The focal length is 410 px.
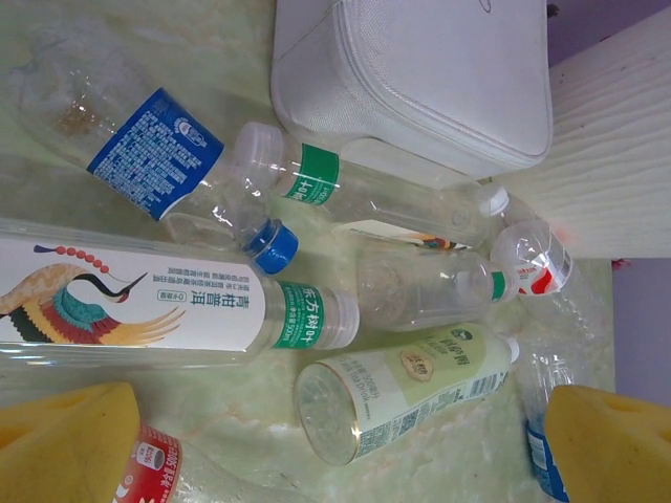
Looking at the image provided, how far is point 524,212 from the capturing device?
41.4 cm

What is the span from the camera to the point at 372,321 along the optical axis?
1.033ft

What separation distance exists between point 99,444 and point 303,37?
252mm

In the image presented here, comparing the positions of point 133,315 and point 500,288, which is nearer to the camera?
point 133,315

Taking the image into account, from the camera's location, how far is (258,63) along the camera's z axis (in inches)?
11.56

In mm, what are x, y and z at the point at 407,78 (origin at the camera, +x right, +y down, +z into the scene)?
(44, -105, 249)

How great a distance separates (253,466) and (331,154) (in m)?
0.208

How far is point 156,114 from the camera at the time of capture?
19.1cm

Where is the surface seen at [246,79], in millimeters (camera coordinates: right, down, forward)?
(-62, -121, 287)

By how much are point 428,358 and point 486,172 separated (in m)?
0.167

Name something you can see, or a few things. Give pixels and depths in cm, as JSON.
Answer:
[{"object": "pale-green-label bottle", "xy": [409, 393], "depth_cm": 26.6}, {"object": "blue cap", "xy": [277, 249], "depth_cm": 24.5}, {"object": "crane drawing", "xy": [82, 304], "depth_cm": 16.3}]

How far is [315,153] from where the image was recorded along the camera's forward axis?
0.846 ft

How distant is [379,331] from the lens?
0.334 metres

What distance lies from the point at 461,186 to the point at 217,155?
248mm

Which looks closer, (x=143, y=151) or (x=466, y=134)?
(x=143, y=151)

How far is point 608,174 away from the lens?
1.181ft

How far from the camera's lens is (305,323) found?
9.42 inches

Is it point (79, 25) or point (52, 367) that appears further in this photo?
point (79, 25)
